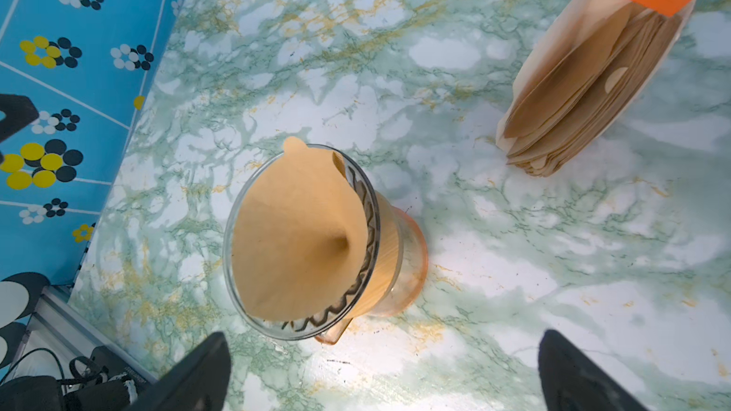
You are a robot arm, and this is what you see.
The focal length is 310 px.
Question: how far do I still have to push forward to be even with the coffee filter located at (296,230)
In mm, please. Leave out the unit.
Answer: 132

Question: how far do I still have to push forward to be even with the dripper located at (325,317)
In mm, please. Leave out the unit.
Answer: 61

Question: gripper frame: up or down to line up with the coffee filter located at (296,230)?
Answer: down

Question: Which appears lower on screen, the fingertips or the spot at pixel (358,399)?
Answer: the spot at pixel (358,399)

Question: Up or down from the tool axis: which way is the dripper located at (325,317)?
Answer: down

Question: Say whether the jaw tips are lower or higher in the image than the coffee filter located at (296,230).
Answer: lower

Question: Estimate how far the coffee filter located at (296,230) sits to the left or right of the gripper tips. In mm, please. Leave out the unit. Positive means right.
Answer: -63

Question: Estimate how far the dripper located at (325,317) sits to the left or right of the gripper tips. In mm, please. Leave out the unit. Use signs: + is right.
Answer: -30

